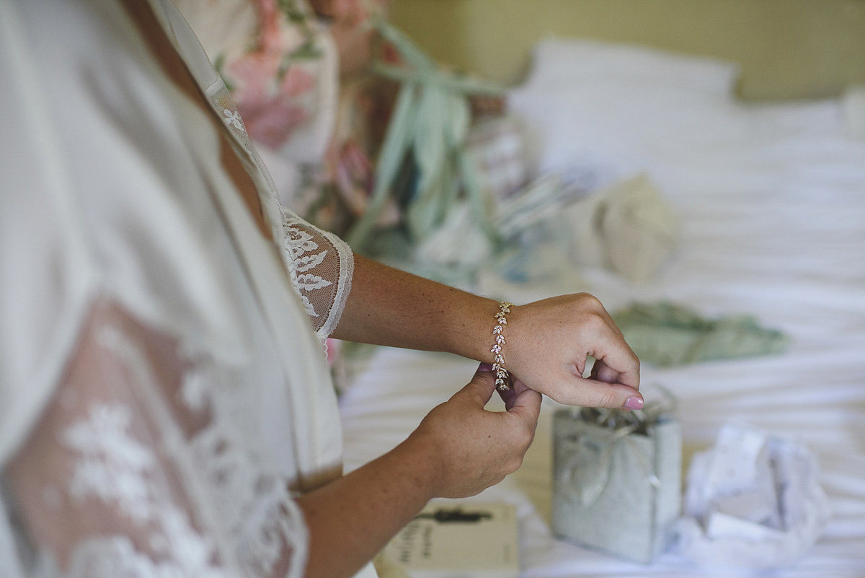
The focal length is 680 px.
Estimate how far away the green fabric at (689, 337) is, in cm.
127.4
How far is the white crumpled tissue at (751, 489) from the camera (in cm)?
81.2
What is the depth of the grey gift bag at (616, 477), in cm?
79.3
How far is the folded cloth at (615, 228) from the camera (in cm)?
169.0
